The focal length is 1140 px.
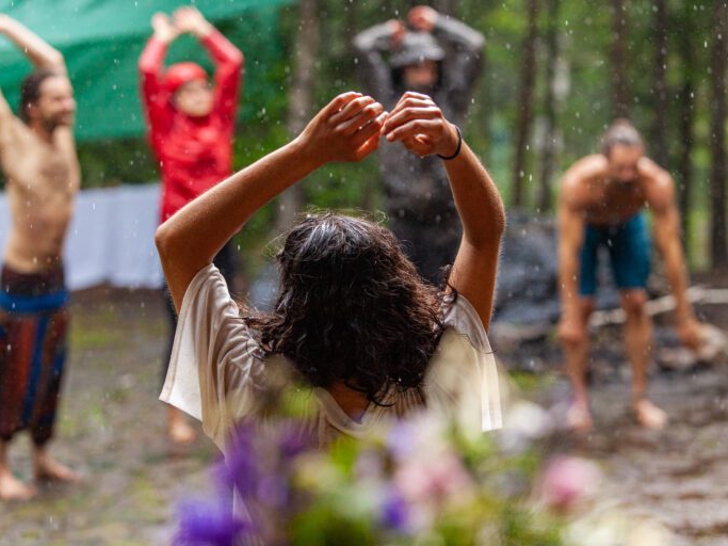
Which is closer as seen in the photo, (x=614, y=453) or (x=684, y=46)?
(x=614, y=453)

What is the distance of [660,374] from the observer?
25.3ft

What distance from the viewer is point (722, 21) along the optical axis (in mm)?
13487

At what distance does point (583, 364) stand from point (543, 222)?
3.86 m

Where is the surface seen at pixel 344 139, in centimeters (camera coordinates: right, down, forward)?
(-3, -19, 162)

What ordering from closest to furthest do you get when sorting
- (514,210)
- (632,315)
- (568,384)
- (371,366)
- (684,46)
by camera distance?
(371,366) < (632,315) < (568,384) < (514,210) < (684,46)

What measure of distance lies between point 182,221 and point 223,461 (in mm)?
783

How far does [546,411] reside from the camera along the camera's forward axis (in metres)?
1.02

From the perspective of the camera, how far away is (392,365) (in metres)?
1.62

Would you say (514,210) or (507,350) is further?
(514,210)

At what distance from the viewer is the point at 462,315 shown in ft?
5.75

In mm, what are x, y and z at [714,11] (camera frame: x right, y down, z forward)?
(4193, -3129, 13619)

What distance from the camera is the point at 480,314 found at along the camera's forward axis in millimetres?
1776

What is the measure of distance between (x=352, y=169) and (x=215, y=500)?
13339 millimetres

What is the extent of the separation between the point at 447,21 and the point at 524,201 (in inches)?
512

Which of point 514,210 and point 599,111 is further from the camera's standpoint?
point 599,111

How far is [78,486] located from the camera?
16.9ft

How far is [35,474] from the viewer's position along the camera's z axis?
5219mm

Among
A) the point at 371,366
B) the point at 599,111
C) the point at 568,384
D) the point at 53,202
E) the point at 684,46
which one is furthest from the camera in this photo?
the point at 599,111

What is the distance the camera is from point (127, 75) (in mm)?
6200

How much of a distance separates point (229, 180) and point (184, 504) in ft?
2.89

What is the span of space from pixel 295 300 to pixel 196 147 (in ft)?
12.6

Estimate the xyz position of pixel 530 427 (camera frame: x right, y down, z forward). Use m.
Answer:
(0.13, 0.12, 0.92)
